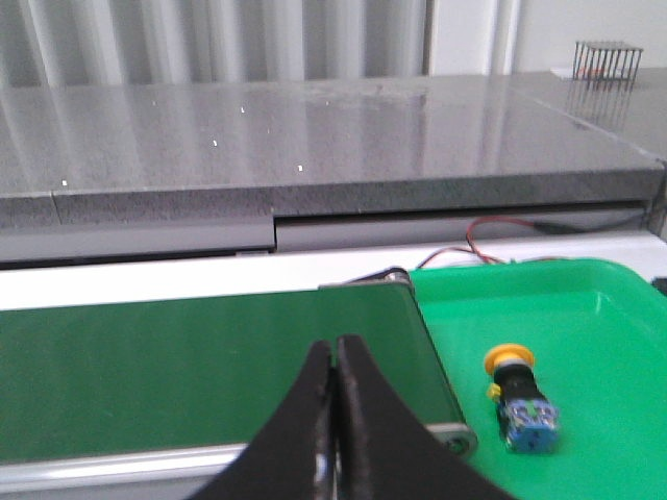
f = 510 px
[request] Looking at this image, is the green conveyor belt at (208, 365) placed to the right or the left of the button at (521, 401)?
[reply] left
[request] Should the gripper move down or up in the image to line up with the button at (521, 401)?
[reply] down
